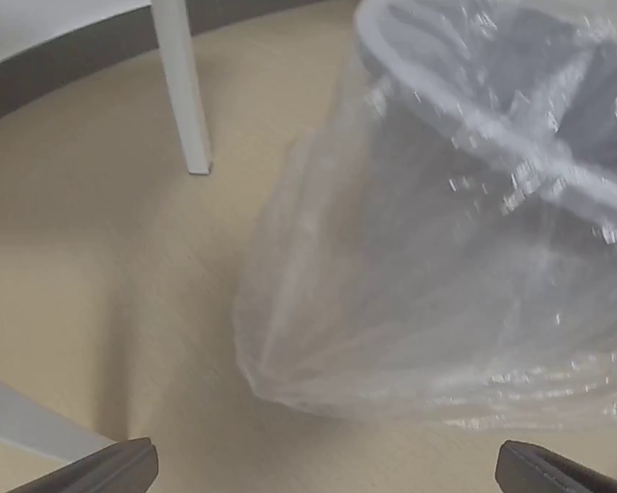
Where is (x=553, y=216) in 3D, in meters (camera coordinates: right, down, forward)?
(0.072, -0.009, 0.099)

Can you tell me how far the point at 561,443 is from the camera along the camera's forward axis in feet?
0.844

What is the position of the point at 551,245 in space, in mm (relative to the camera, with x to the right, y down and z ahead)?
(76, -1, 105)

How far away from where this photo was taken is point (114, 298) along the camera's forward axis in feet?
1.106

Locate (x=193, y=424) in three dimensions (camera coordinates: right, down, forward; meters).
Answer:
(-0.090, 0.137, 0.269)

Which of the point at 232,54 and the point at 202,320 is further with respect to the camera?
the point at 232,54

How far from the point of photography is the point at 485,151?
0.337 feet

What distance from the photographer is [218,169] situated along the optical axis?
0.456 meters

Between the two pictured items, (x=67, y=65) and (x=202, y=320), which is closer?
(x=202, y=320)

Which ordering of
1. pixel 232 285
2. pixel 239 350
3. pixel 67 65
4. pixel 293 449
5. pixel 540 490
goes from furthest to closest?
pixel 67 65
pixel 232 285
pixel 239 350
pixel 293 449
pixel 540 490

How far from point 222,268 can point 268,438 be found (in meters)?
0.166

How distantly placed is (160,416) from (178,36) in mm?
334

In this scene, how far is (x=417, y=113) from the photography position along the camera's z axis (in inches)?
4.56

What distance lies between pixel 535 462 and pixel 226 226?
0.362m

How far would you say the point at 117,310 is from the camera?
1.080 feet

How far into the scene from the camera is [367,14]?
162mm

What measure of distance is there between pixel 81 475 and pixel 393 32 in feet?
0.736

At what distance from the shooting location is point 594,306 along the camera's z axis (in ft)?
0.369

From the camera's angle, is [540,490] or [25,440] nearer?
[540,490]

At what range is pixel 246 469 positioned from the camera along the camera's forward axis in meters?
0.249

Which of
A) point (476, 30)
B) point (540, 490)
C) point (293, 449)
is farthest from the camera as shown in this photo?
point (293, 449)

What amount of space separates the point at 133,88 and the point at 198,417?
1.831ft

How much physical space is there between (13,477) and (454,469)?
0.355 meters
